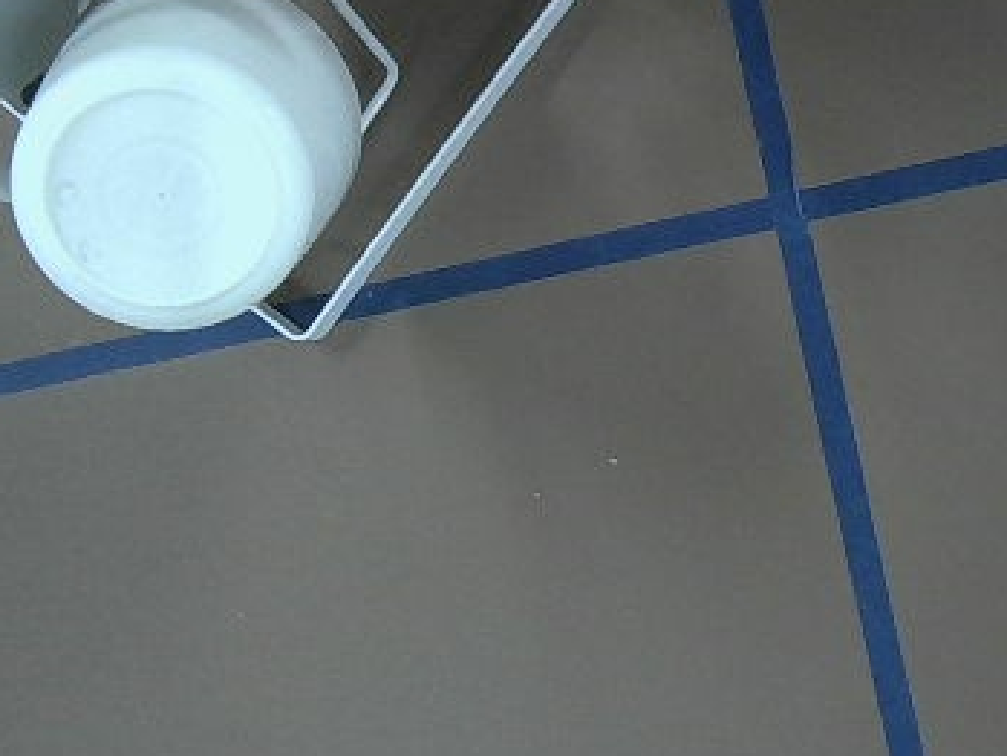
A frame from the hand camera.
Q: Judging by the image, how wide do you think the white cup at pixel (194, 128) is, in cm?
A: 5.8
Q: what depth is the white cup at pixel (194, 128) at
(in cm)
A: 25.7
